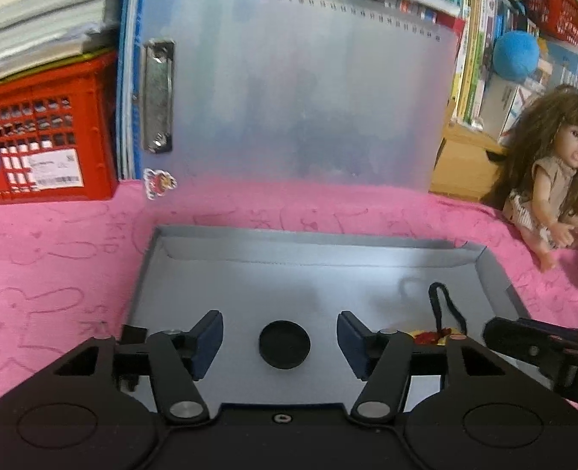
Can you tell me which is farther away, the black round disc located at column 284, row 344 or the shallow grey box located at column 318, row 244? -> the shallow grey box
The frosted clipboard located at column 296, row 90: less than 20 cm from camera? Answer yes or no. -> no
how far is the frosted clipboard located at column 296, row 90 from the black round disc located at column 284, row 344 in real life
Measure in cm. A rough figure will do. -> 22 cm
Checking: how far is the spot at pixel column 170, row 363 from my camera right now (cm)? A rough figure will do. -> 8 cm
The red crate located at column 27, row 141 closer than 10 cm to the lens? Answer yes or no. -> no
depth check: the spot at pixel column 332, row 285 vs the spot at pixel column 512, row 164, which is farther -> the spot at pixel column 512, row 164
